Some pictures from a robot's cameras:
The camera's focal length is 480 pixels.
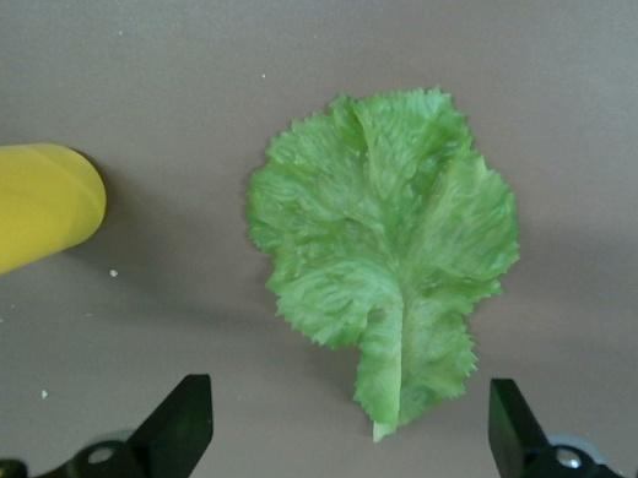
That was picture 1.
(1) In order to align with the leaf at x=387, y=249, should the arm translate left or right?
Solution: right
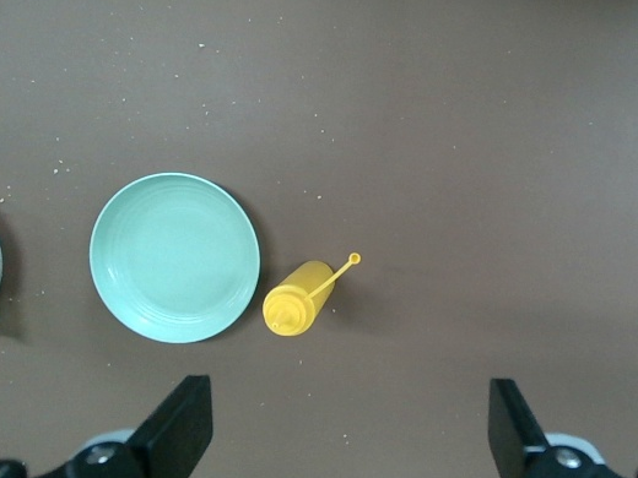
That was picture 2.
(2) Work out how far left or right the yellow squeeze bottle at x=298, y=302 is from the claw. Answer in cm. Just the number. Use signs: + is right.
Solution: -6.3
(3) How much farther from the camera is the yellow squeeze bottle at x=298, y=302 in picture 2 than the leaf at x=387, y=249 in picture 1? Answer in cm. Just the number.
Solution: 20.0
